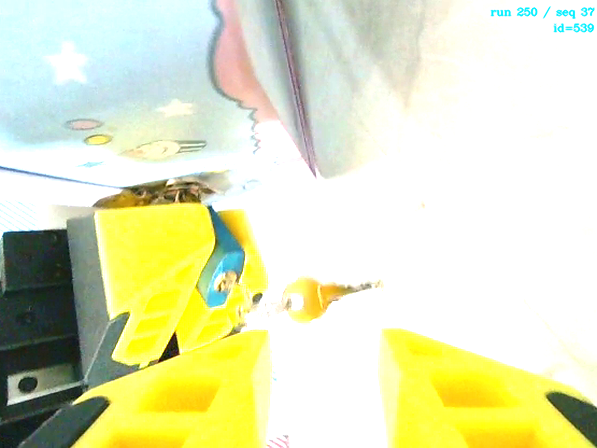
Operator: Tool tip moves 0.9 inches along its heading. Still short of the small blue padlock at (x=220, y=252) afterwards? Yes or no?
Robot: Yes
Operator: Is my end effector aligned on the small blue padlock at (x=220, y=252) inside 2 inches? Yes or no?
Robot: Yes
